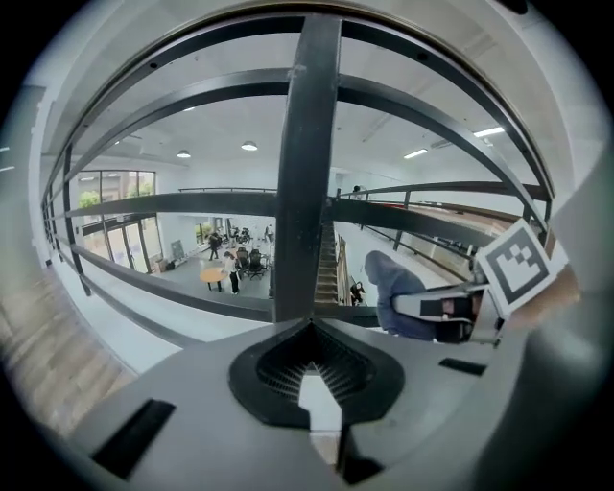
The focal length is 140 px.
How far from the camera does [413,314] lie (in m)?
0.156

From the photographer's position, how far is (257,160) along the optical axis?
17.947ft

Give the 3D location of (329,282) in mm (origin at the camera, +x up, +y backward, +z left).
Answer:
(-1063, -4302, -596)

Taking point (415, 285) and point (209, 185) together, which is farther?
point (209, 185)

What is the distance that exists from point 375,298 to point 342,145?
596.1 cm

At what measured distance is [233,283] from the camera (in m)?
4.462

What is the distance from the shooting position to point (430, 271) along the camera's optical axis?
1274 mm

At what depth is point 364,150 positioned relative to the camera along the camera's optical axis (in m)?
5.118

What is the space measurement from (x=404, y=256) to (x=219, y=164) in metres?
7.515

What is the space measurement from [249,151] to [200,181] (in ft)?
9.181

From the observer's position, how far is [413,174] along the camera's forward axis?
533.6 cm

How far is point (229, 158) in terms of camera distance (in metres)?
5.324

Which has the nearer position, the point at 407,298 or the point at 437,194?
the point at 407,298

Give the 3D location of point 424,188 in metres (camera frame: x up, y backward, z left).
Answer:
(0.667, -1.321, -1.292)

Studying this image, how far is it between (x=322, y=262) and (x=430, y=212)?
11.636 ft

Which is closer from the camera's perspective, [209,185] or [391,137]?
[391,137]

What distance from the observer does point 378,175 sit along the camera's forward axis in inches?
215.75

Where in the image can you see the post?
(308, 173)
